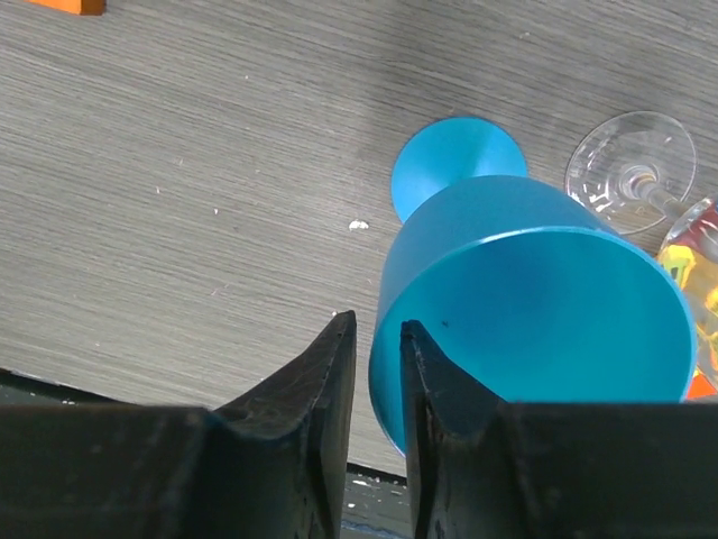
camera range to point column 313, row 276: 302mm
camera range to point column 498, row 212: 114mm
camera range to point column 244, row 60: 248mm
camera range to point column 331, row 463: 108mm
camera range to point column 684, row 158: 246mm
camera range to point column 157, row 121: 267mm
